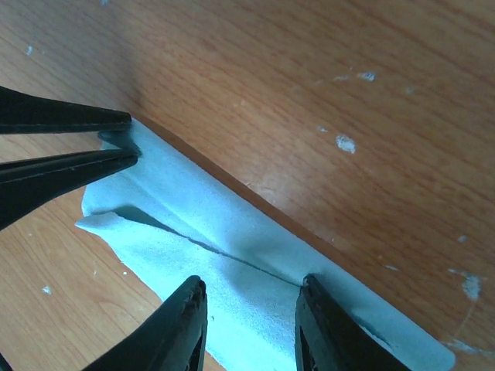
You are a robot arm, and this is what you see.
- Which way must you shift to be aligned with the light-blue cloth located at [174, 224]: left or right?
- Left
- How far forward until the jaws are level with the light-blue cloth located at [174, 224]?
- About 25 mm
